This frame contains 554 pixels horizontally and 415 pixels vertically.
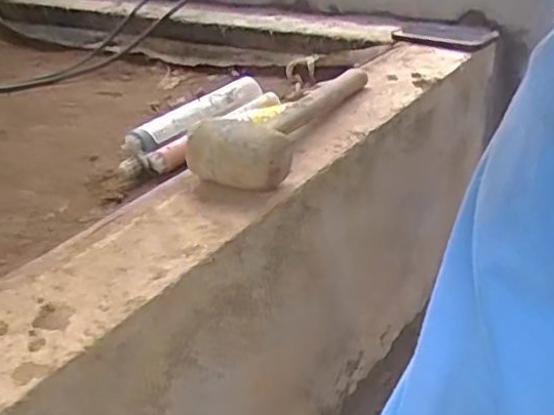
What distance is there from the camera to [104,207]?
0.832 metres

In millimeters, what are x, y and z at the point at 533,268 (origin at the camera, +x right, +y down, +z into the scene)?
(97, 23, 237)

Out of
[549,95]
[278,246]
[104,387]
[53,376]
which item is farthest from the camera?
[278,246]

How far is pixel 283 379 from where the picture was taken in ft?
2.295

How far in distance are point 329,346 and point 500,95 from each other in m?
0.640

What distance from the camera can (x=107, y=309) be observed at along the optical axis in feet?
1.573

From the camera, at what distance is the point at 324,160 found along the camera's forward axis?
2.243 feet

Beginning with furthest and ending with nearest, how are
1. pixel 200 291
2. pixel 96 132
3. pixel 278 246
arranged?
pixel 96 132
pixel 278 246
pixel 200 291

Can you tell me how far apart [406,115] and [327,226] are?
0.683 feet

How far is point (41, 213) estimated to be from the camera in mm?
823

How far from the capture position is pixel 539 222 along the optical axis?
0.761 ft

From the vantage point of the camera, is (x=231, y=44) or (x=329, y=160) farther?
(x=231, y=44)

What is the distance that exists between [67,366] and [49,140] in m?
0.667

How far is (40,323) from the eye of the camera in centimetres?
47.2

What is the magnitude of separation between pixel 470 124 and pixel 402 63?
185 millimetres

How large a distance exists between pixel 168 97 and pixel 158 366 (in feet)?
2.722

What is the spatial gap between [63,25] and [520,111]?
158.4 centimetres

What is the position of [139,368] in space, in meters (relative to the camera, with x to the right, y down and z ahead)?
(-0.107, 0.126, 0.497)

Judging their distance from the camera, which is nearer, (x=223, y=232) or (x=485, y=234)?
(x=485, y=234)

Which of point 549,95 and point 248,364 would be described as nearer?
point 549,95

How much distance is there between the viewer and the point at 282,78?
122.7 cm

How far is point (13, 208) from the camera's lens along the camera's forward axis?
83.5 cm

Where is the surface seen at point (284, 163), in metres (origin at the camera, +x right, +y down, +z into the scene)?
(0.008, -0.043, 0.624)
